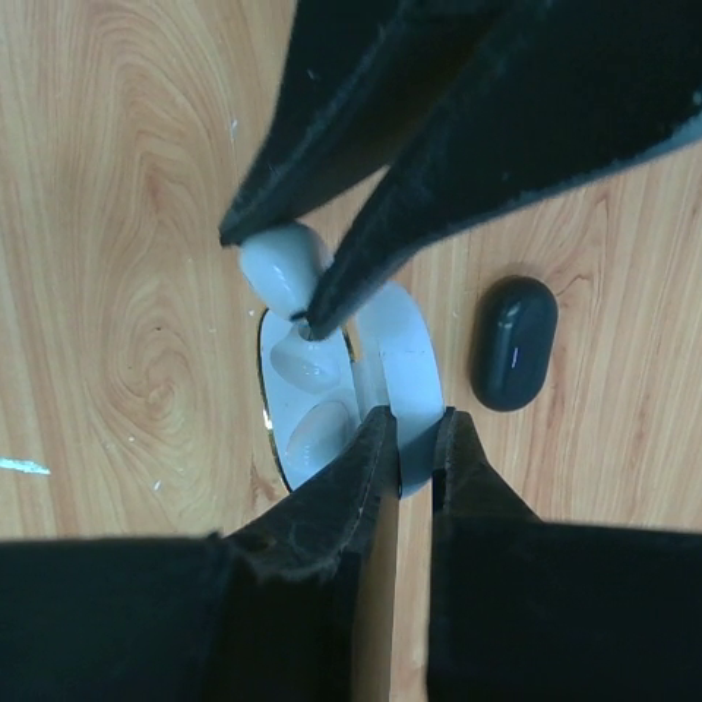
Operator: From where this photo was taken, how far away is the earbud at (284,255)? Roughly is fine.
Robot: 106 millimeters
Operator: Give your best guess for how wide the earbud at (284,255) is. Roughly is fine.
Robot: 15 millimeters
